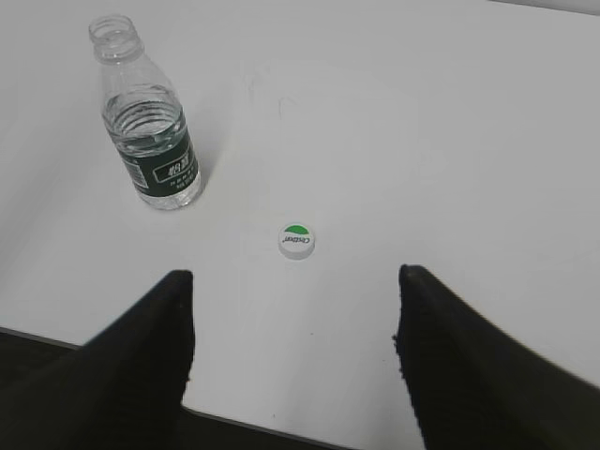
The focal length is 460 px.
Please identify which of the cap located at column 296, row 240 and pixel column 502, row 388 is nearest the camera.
pixel column 502, row 388
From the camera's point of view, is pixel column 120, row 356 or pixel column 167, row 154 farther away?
pixel column 167, row 154
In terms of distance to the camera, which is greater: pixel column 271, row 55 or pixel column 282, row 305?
pixel column 271, row 55
